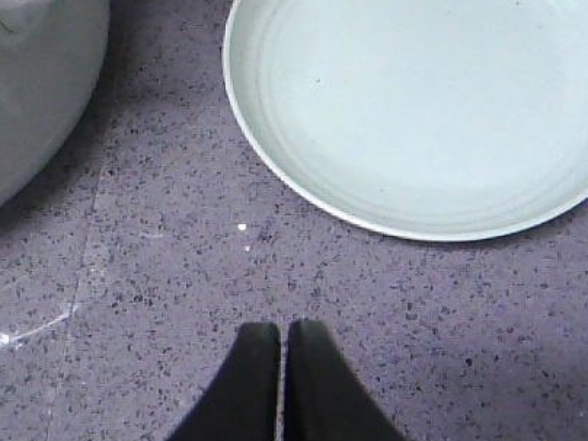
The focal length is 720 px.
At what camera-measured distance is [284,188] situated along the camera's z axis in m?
0.339

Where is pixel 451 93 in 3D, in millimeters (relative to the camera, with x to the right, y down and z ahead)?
(76, -61, 348)

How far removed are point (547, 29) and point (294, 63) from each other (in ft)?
0.408

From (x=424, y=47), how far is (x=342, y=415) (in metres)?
0.297

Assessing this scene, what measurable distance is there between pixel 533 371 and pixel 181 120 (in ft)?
0.648

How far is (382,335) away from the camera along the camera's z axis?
1.022 ft

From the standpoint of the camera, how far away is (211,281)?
1.064ft

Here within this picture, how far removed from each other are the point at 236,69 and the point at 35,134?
0.096 meters

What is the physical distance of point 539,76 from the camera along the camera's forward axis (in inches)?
13.67

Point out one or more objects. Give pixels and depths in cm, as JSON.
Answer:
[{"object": "green plate", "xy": [438, 60], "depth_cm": 35.5}]

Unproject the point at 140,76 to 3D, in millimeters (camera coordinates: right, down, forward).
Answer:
(-78, -74, 368)

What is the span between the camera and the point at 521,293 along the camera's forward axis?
31.7cm

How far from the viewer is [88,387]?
0.309m

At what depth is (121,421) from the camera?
0.993ft

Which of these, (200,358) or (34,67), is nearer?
(34,67)

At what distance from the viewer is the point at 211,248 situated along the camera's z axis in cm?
33.0

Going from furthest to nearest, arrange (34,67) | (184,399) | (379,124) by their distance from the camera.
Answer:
1. (379,124)
2. (184,399)
3. (34,67)

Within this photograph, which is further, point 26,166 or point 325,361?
point 26,166
